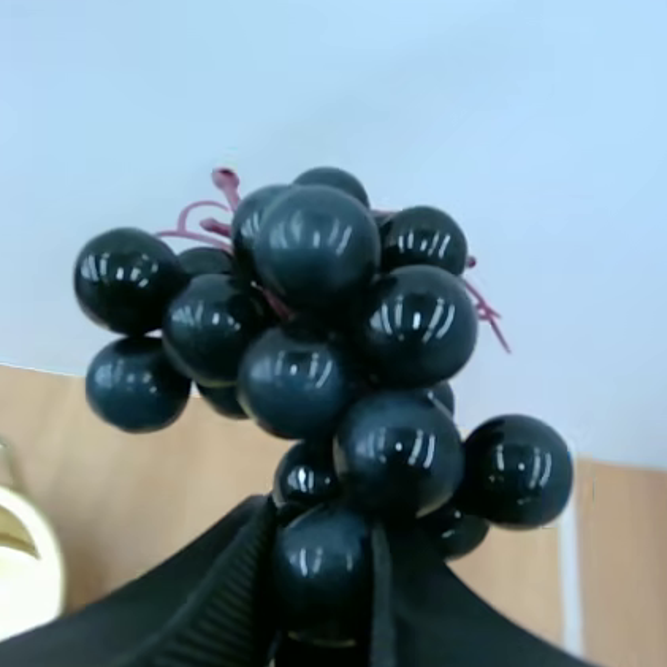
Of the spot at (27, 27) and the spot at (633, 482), the spot at (27, 27) is higher.
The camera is 18 inches above the table.
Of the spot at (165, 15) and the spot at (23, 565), the spot at (165, 15) is higher.
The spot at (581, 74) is 13 inches above the table.
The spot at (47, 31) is 12 inches above the table.
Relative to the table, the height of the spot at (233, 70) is 12 inches.
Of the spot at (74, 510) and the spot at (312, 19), the spot at (74, 510) is lower.
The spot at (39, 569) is 3 inches above the table.
